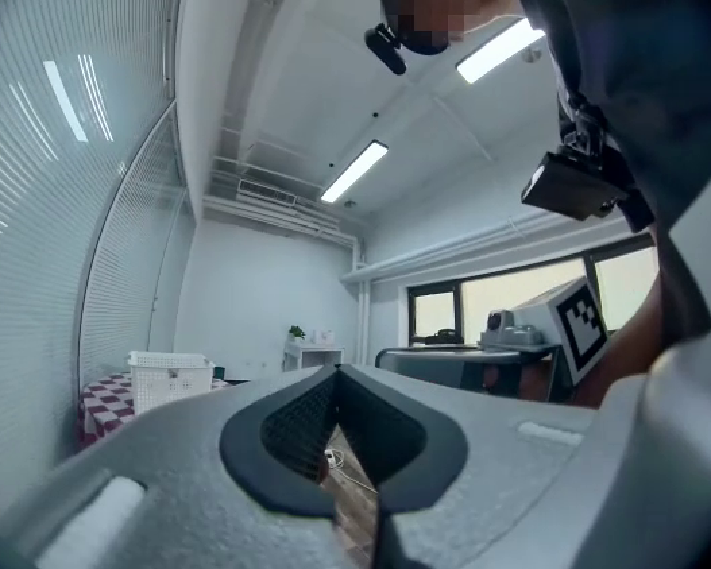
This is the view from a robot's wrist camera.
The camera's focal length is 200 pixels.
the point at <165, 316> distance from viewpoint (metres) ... 1.79
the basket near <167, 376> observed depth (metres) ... 0.59
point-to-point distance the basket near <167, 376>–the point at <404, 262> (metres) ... 2.92
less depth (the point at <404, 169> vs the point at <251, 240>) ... point at <404, 169>
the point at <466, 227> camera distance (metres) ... 2.50
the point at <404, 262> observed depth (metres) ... 3.01
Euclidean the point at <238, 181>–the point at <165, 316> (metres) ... 2.30
